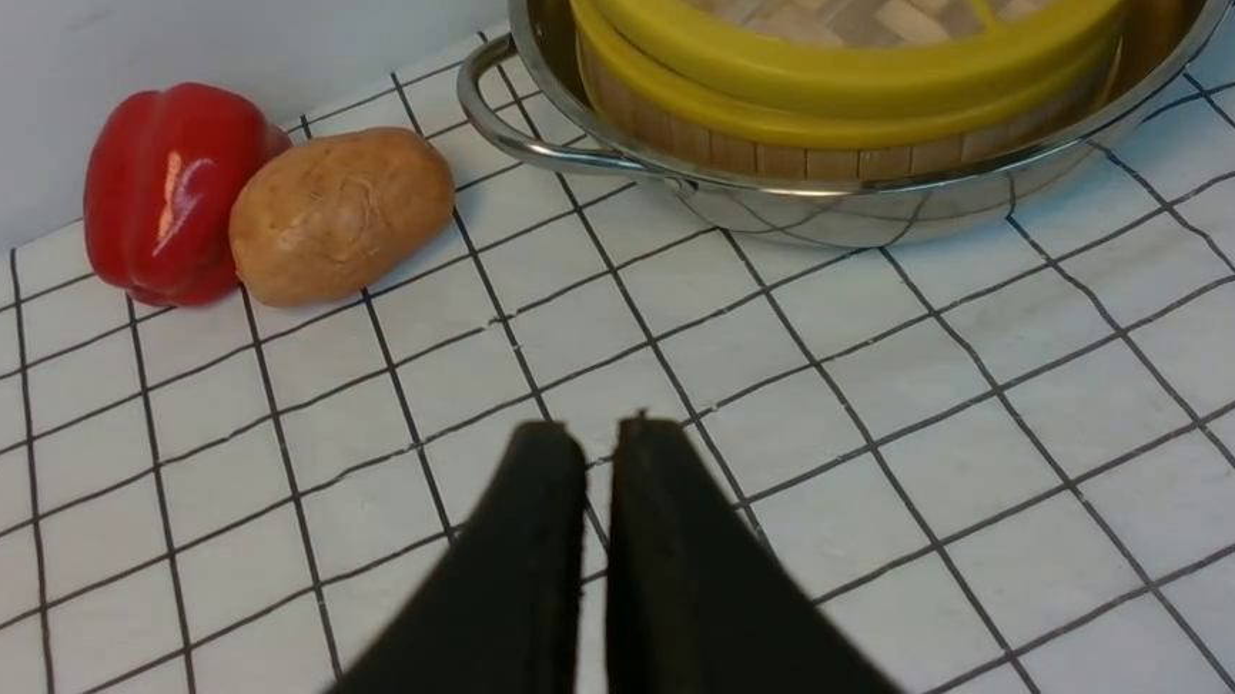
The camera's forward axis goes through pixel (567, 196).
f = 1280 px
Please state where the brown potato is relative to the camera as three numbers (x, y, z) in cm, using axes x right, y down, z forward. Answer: (-8.5, 0.3, 48.7)
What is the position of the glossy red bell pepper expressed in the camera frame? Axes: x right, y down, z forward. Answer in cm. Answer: (-15.0, -2.1, 50.4)
